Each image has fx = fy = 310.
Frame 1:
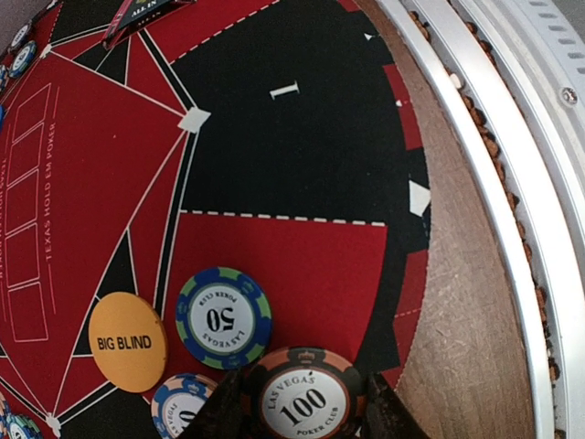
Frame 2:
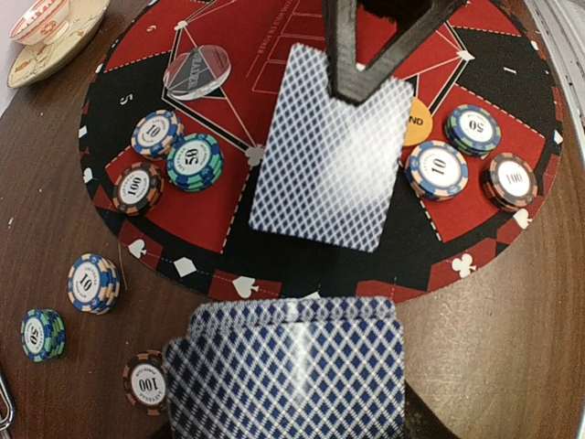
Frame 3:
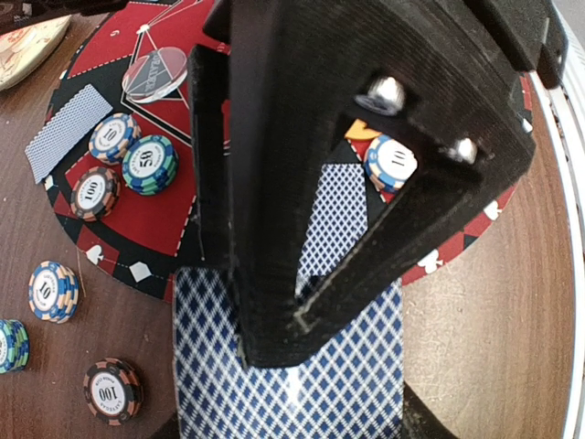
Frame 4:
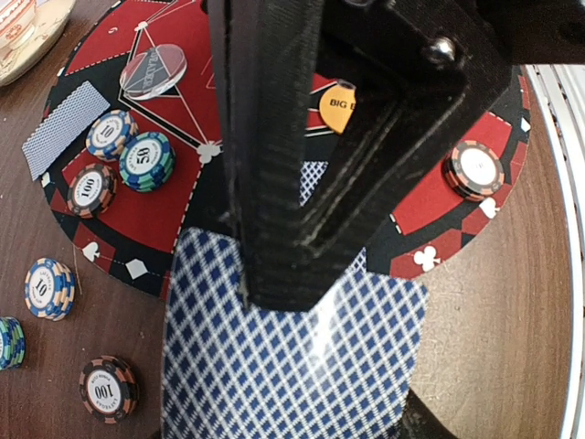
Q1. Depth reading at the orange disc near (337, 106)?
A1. 19.6 cm

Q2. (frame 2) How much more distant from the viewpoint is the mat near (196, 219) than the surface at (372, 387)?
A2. 12.7 cm

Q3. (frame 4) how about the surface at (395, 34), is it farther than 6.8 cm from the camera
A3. No

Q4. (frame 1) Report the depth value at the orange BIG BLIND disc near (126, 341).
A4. 12.0 cm

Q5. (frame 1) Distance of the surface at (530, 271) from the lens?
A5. 11.3 cm

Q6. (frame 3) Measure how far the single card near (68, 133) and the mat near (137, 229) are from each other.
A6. 13.6 cm

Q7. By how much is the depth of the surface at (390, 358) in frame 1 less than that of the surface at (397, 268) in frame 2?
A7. 6.4 cm

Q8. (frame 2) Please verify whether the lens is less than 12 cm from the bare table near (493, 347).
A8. No

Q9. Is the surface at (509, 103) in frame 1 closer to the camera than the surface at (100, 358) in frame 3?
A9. Yes

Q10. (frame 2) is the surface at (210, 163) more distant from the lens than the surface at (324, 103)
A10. Yes

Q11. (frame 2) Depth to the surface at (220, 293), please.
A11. 17.8 cm

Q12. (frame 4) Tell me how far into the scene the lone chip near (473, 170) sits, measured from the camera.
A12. 17.2 cm

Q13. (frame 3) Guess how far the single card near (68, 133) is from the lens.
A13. 21.2 cm

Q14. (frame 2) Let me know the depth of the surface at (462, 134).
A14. 18.3 cm

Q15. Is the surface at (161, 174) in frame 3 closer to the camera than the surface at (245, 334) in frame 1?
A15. No

